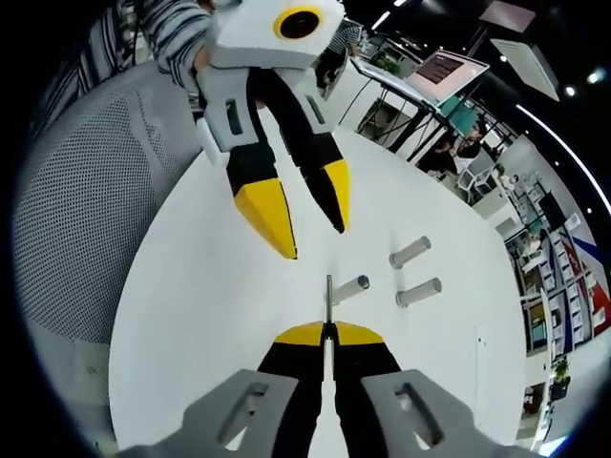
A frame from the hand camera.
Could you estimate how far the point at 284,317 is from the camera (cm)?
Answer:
Somewhere near 18.6 cm.
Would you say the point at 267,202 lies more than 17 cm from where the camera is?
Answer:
no
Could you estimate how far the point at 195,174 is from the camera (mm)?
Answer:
Approximately 225 mm.
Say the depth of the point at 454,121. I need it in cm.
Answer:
115.7 cm, roughly.
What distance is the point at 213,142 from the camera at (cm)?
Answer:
Somewhere near 8.7 cm.
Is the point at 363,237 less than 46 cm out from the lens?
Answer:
yes
